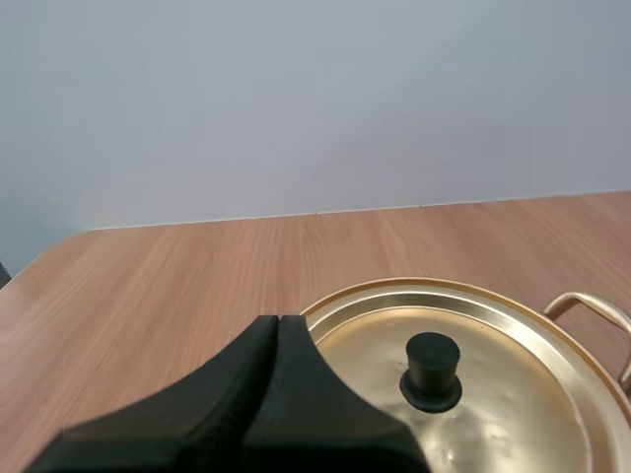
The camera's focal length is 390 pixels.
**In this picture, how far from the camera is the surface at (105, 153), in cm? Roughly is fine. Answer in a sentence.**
From the lens, the surface at (105, 153) is about 44 cm away.

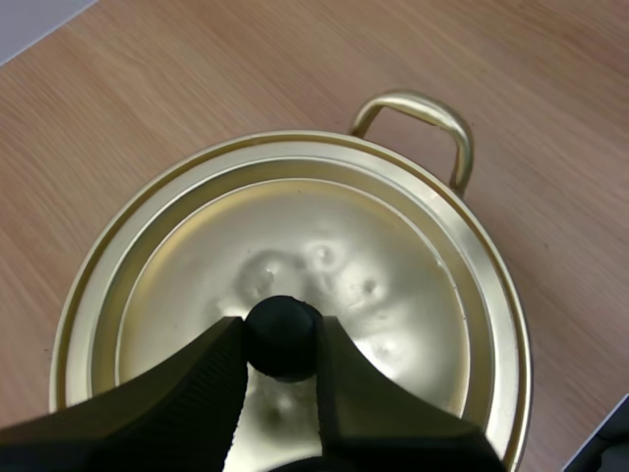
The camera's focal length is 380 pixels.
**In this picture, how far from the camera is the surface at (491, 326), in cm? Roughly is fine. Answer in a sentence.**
From the lens, the surface at (491, 326) is about 14 cm away.

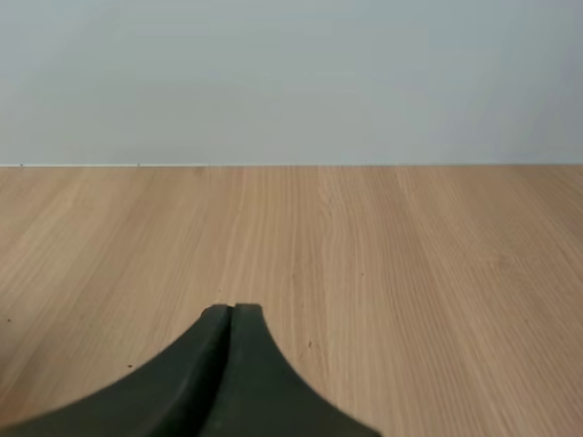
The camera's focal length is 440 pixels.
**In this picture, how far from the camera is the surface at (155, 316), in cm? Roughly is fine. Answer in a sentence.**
From the lens, the surface at (155, 316) is about 31 cm away.

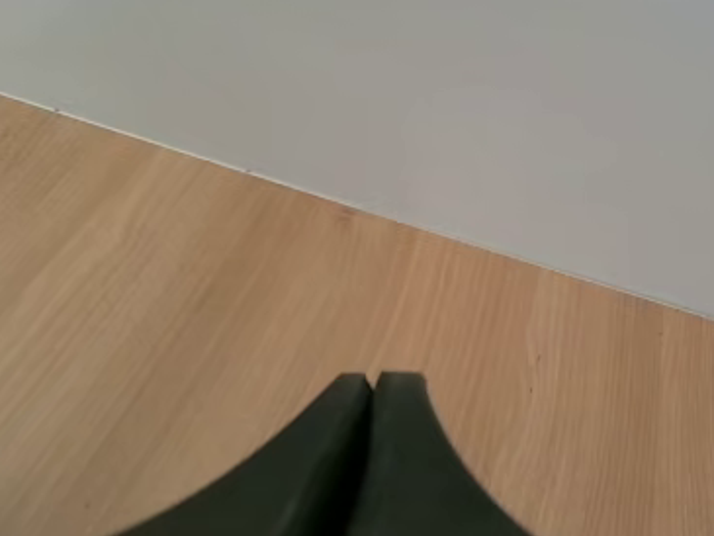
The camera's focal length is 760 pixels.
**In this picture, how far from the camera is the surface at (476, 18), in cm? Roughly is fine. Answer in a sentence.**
From the lens, the surface at (476, 18) is about 37 cm away.

